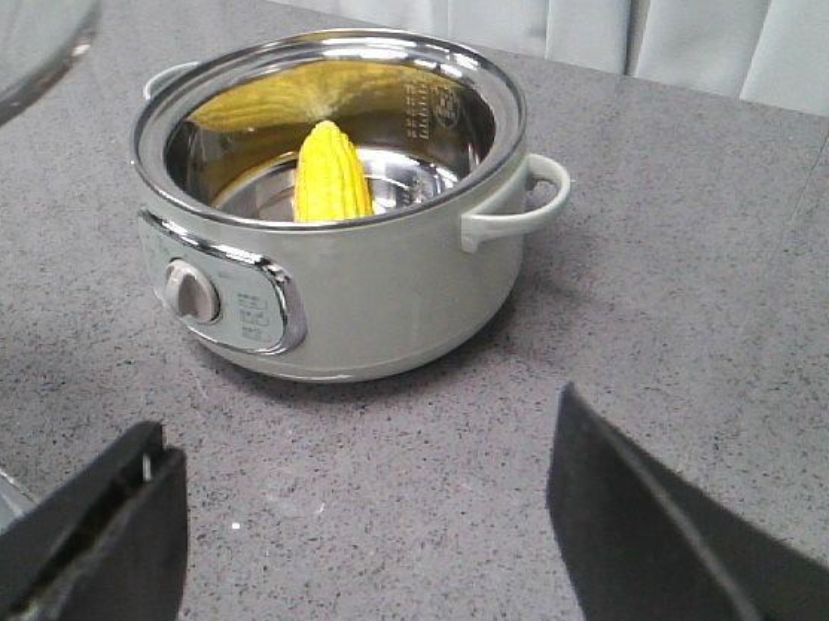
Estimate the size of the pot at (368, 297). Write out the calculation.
Physical size ≈ 24.0 cm
Edge pixels: (144, 245), (557, 162)
Apparent size = sqrt((557 - 144)^2 + (245 - 162)^2) = 421 px
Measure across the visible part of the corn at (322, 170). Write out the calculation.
Physical size ≈ 4.5 cm
Edge pixels: (296, 172), (363, 168)
Apparent size = sqrt((363 - 296)^2 + (172 - 168)^2) = 67 px
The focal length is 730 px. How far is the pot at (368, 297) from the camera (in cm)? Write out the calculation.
Depth = focal length * physical size / apparent size = 730 * 24.0 / 421 = 41.6 cm
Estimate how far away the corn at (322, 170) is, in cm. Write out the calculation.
Depth = focal length * physical size / apparent size = 730 * 4.5 / 67 = 49.0 cm
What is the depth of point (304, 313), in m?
0.393
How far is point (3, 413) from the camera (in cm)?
46.1
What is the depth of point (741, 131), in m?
0.643
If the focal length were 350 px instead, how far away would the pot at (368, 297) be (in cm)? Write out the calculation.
Depth = focal length * physical size / apparent size = 350 * 24.0 / 421 = 20.0 cm
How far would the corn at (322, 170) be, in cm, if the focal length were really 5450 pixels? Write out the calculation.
Depth = focal length * physical size / apparent size = 5450 * 4.5 / 67 = 366.0 cm
